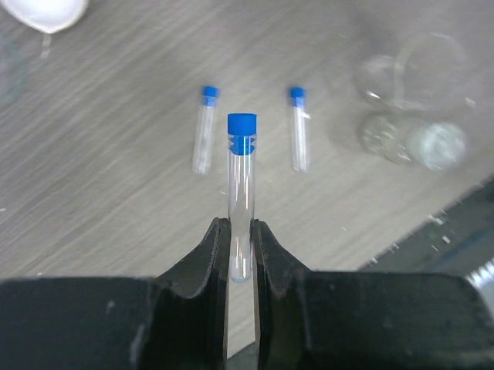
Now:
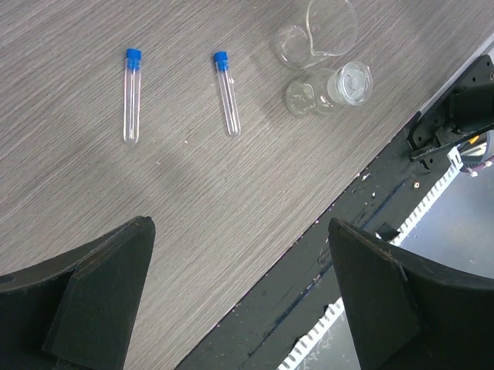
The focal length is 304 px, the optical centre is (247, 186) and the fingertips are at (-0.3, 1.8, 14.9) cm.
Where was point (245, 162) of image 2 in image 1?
[308, 197]
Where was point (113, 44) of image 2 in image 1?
[191, 78]
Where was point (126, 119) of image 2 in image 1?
[196, 152]
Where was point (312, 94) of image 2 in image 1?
[391, 141]
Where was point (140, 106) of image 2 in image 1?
[211, 140]
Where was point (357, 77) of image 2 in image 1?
[448, 141]
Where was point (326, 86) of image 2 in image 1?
[407, 139]
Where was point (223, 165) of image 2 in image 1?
[285, 198]
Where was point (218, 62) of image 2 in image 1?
[294, 97]
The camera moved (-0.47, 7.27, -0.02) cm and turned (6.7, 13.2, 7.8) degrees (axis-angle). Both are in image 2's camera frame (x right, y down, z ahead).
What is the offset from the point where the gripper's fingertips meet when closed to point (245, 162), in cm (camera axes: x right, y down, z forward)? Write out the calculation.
Same point in image 1: (308, 197)
Lens distortion: small
With the camera's turn undone = (308, 197) rotated by (-6.7, -13.2, -7.8) degrees = (241, 229)
Shift in y = 229 − 162 = 67 px
Pixels from centre = 229 − 186 = 43 px
Depth = (focal length × move down − pixels from centre × move ahead) ÷ shift = (304 × 7.27 − 43 × (-0.02)) ÷ 67 = (2210.08 − (-0.86)) ÷ 67 = 2210.94 ÷ 67 = 33.0 cm
Right of the camera = (x − centre x) × depth ÷ focal length = (245 − 247) × 33.0 ÷ 304 = -0.2 cm
Down from the camera = (y − centre y) × depth ÷ focal length = (162 − 186) × 33.0 ÷ 304 = -2.6 cm
Offset = (right, down, depth) − fingertips = (-0.2, -2.6, 33.0) − (-0.3, 1.8, 14.9) = (0.1, -4.4, 18.1) cm
Between the fingers? no
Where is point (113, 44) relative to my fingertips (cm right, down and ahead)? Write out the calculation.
Same point in image 1: (191, 78)
Lens distortion: small
With the camera's turn undone = (191, 78) rotated by (-6.7, -13.2, -7.8) degrees = (105, 124)
Shift in y = 124 − 44 = 80 px
Pixels from centre = 124 − 186 = -62 px
Depth = (focal length × move down − pixels from centre × move ahead) ÷ shift = (304 × 7.27 − (-62) × (-0.02)) ÷ 80 = (2210.08 − 1.24) ÷ 80 = 2208.84 ÷ 80 = 27.6 cm
Right of the camera ≈ -12.4 cm
Down from the camera ≈ -13.1 cm
Offset = (right, down, depth) − fingertips = (-12.4, -13.1, 27.6) − (-0.3, 1.8, 14.9) = (-12.1, -14.9, 12.7) cm
Between the fingers? no
